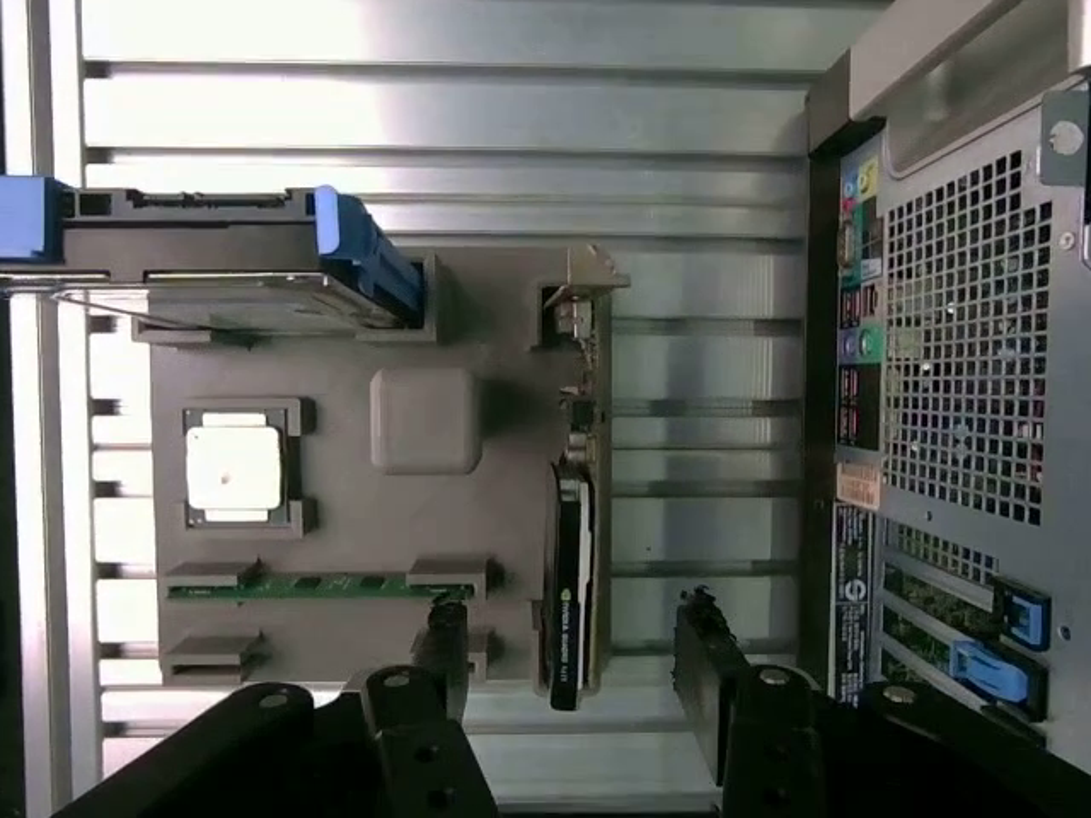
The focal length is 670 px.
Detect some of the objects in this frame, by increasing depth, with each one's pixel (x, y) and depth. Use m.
1. green RAM stick: [341, 585]; 0.305 m
2. gray motherboard mockup: [353, 435]; 0.317 m

